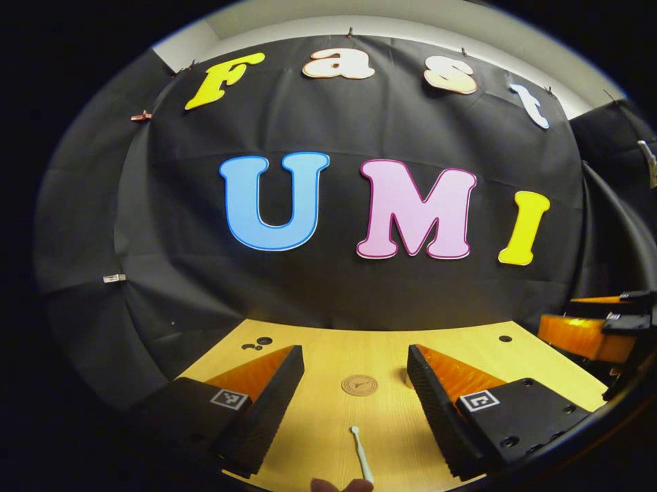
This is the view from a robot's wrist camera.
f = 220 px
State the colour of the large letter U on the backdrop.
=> Light blue with a darker blue edge
What's the spatial distance between the small round brown coaster seen at <359, 385> and the wooden desktop seen at <344, 344>?
=> around 0.210 meters
what is distance between the surface at <273, 174> and the surface at <362, 379>
=> around 0.668 meters
Is the wooden desktop seen at <344, 344> less than 1 meter out from the lens?
=> yes
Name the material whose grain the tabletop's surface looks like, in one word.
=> Wood
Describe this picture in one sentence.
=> A fisheye view past two black and orange gripper fingers shows a wooden table with a toothbrush-like item and a round brown disc, in front of a black backdrop with colourful letters reading "Fast UMI".
